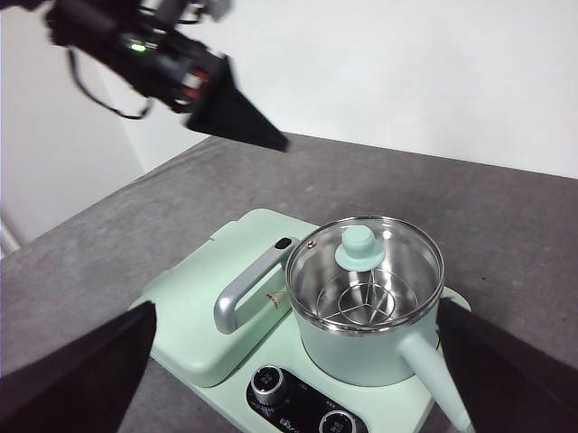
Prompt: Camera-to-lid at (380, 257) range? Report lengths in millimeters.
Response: 394 mm

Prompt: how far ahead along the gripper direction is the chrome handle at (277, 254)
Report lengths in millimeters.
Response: 326 mm

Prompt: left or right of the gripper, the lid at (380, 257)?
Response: Right

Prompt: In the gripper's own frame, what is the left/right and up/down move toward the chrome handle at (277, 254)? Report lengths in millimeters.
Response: Left 22 mm and down 145 mm

